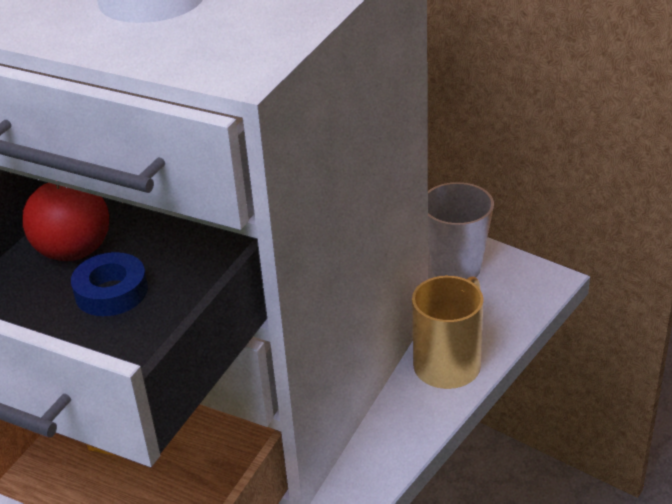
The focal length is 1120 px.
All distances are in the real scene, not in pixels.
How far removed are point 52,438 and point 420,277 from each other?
417 mm

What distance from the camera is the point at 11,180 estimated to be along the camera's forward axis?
3.301ft

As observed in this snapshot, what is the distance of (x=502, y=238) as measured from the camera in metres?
1.775

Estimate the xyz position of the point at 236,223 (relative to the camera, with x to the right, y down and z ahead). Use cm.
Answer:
(-7.5, -2.2, 84.9)

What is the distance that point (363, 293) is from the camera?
3.498ft

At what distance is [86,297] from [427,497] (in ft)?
3.698

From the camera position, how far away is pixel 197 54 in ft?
2.785

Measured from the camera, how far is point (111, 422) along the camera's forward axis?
2.631ft

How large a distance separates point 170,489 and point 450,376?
0.309 metres

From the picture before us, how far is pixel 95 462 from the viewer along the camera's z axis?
1107mm

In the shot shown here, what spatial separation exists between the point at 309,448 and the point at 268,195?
30.1 centimetres

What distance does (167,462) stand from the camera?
1.102 meters

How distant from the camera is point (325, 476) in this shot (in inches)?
43.02

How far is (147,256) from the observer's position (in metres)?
1.007

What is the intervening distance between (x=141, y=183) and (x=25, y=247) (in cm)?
25.6

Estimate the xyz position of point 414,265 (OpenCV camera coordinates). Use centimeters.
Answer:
(8.3, 1.4, 118.5)

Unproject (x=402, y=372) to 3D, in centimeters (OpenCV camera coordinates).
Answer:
(7.1, 12.9, 120.4)

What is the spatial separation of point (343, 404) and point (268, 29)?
39.1cm
